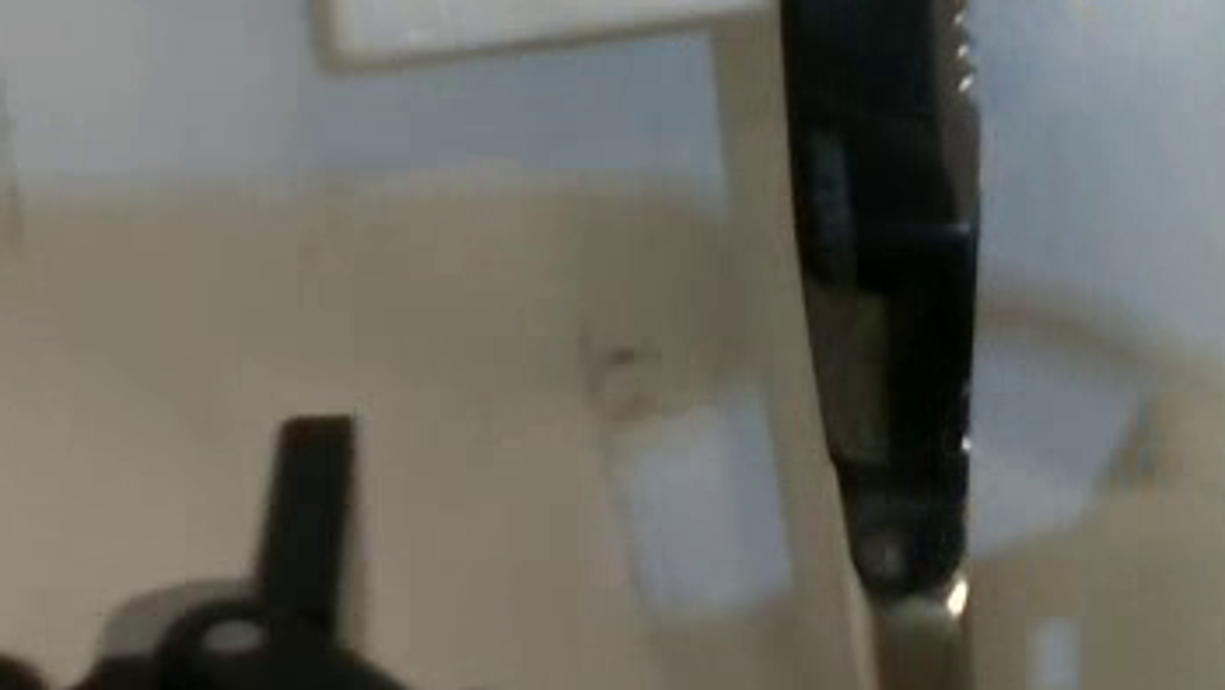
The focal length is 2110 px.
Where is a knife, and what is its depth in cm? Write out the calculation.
Location: (880, 78)
Edges: (786, 68), (971, 55)
Size in the image = √((971 - 786)² + (68 - 55)²) = 185 px
True size ≈ 1.7 cm
Depth = focal length · true size / size in the image = 2110 · 1.7 / 185 = 19.4 cm
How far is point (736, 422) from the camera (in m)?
0.216
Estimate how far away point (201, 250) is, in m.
0.219
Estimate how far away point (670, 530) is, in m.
0.218
